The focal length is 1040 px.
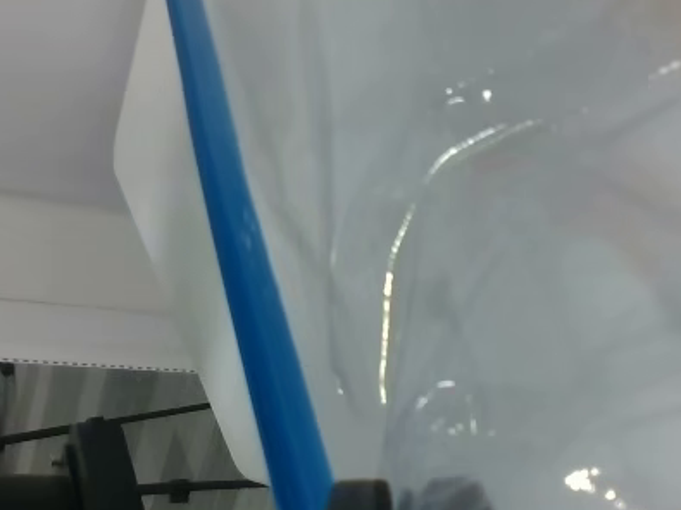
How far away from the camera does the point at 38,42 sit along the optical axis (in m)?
0.868

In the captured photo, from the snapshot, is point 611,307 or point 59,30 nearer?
point 611,307

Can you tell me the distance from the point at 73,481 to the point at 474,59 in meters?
0.356

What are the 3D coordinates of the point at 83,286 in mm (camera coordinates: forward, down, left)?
(1567, 48, 384)

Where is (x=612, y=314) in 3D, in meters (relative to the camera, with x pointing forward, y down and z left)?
(0.315, 0.018, -0.083)

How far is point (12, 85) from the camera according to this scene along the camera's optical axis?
2.914 ft

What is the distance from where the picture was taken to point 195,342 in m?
0.627

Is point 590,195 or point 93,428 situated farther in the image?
point 93,428

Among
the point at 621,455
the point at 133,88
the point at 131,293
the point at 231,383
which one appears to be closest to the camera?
the point at 621,455

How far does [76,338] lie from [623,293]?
4.636 feet

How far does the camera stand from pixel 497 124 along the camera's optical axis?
0.373 m

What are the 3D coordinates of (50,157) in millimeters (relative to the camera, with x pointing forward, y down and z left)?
(941, -86, 258)

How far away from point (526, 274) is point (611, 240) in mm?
34

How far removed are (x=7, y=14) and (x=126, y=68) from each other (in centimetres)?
10.0

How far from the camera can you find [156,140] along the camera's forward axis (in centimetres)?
76.4

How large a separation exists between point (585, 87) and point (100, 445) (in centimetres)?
38.8

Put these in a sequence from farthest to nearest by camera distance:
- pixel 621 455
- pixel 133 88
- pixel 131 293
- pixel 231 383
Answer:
pixel 131 293
pixel 133 88
pixel 231 383
pixel 621 455

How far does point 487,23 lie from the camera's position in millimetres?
385

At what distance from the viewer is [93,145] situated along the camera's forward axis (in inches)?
36.84

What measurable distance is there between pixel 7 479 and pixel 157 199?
22.9 cm

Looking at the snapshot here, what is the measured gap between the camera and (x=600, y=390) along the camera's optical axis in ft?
1.020

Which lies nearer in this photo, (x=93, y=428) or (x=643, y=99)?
(x=643, y=99)

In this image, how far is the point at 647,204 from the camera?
12.34 inches
